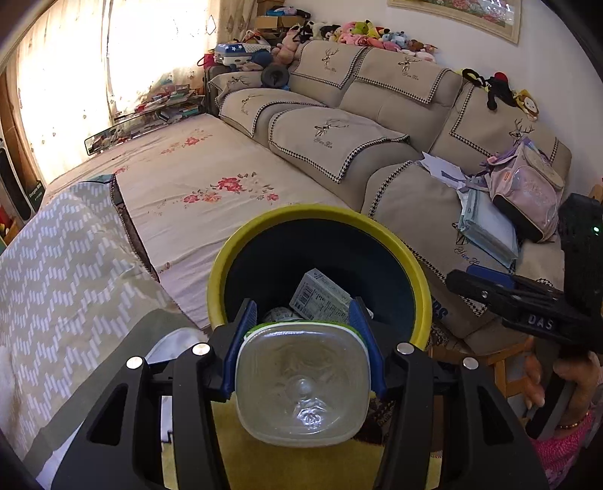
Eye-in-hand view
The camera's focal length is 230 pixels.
Please determine how far apart pixel (133, 113) and pixel (435, 121) are.
[A] 2646 mm [B] 3888 mm
A
Pixel (267, 421) from pixel (348, 285), distance?
[A] 317 mm [B] 669 mm
A
Do you think pixel (267, 421) or pixel (286, 272) is closer to the camera?
[A] pixel (286, 272) [B] pixel (267, 421)
B
